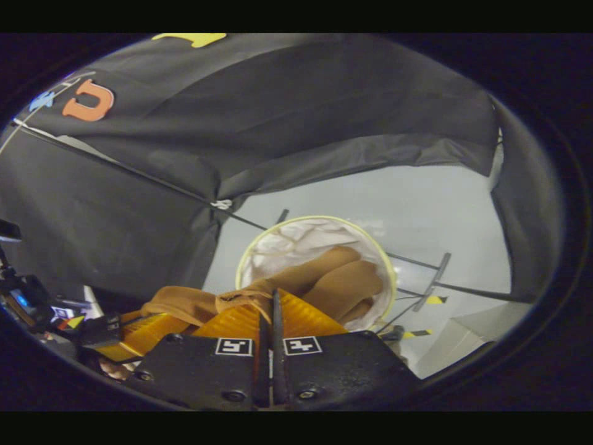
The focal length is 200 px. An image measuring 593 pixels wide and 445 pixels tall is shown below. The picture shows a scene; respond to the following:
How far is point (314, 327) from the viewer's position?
0.095m

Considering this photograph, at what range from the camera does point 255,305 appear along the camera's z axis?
4.50 inches

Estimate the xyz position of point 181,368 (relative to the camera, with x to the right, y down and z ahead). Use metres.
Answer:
(-0.041, 0.064, 0.045)

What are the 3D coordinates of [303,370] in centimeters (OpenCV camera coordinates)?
(0.6, 6.3, 5.4)

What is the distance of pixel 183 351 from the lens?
5.5 cm

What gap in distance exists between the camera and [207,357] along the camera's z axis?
0.056 m

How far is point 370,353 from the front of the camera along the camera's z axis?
6.3 centimetres

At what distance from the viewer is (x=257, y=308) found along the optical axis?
0.114 m

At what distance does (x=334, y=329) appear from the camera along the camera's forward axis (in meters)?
0.093

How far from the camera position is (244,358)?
2.34 inches

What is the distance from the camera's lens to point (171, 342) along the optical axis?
0.059 meters
